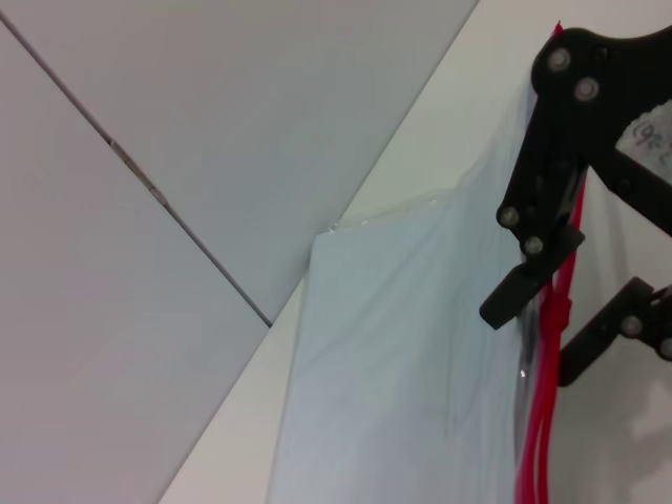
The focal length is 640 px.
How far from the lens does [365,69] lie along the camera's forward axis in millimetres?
526

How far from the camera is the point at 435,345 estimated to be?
0.37 m

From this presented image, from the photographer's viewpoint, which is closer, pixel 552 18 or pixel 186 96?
pixel 186 96

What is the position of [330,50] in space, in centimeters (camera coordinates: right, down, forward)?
(0.1, -15.5, 48.8)

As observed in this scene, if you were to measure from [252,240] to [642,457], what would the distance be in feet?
0.89

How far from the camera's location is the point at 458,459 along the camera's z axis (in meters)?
0.31

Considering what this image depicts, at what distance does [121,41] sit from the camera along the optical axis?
35.5 cm

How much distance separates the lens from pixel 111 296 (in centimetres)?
36.5

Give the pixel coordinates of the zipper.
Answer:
(540, 441)

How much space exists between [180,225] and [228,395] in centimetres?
12.2

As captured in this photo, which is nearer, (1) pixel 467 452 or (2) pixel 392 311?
(1) pixel 467 452

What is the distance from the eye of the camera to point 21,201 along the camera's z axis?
32.2 centimetres

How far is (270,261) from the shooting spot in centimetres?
45.9

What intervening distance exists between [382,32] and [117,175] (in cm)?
28.2

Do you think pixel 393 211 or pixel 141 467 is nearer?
pixel 141 467

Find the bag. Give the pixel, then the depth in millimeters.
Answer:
(399, 368), 370 millimeters

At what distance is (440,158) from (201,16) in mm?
209

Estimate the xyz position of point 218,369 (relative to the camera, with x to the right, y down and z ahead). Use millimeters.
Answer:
(-74, 77, 430)

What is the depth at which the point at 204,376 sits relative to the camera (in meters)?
0.42
